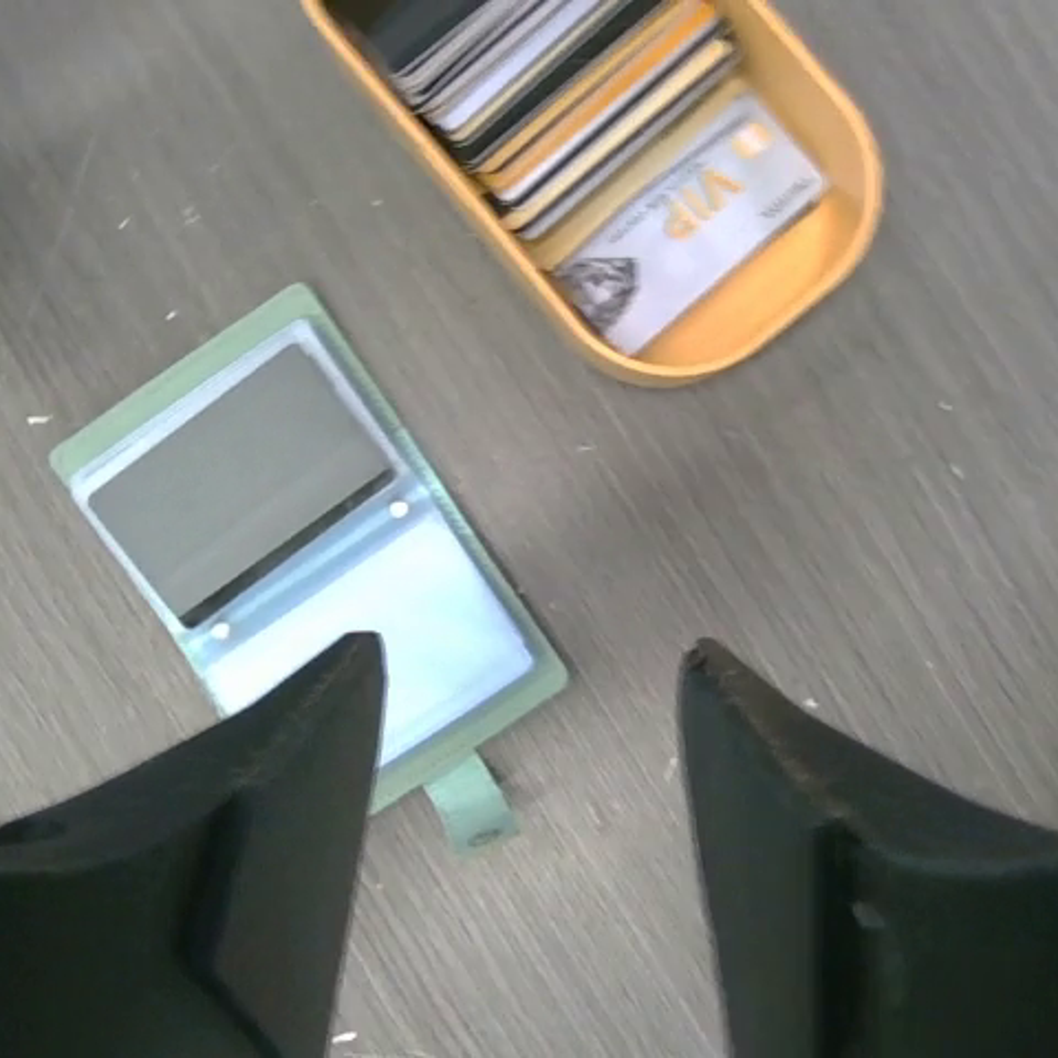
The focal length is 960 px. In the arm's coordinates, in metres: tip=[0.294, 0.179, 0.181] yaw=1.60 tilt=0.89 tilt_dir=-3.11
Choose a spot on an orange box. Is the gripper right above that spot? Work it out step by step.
Orange box: at (812, 254)
Where the gripper would land: (532, 605)
Gap right in the picture ≈ 0.089 m
Gap up in the picture ≈ 0.112 m
Picture right, in the arm's axes = (cos(yaw), sin(yaw)) = (cos(1.60), sin(1.60)) = (-0.029, 1.000)
Picture up, in the arm's axes = (-sin(yaw), cos(yaw)) = (-1.000, -0.029)
Move = gap right × picture right + gap up × picture up = 0.089 × (-0.029, 1.000) + 0.112 × (-1.000, -0.029) = (-0.115, 0.086) m
New position = tip + move = (0.294, 0.179) + (-0.115, 0.086) = (0.179, 0.265) m
Distance to move = √((-0.115)² + 0.086²) = 0.144 m
Lined up (within 0.02 m)? 0.144 ≥ 0.02, so no
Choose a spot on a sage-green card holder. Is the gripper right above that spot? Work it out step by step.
Sage-green card holder: at (254, 483)
Where the gripper would land: (532, 605)
Gap right in the picture ≈ -0.088 m
Gap up in the picture ≈ 0.039 m
Picture right, in the arm's axes = (cos(yaw), sin(yaw)) = (cos(1.60), sin(1.60)) = (-0.029, 1.000)
Picture up, in the arm's axes = (-sin(yaw), cos(yaw)) = (-1.000, -0.029)
Move = gap right × picture right + gap up × picture up = -0.088 × (-0.029, 1.000) + 0.039 × (-1.000, -0.029) = (-0.036, -0.089) m
New position = tip + move = (0.294, 0.179) + (-0.036, -0.089) = (0.258, 0.090) m
Distance to move = √((-0.036)² + (-0.089)²) = 0.096 m
Lined up (within 0.02 m)? 0.096 ≥ 0.02, so no
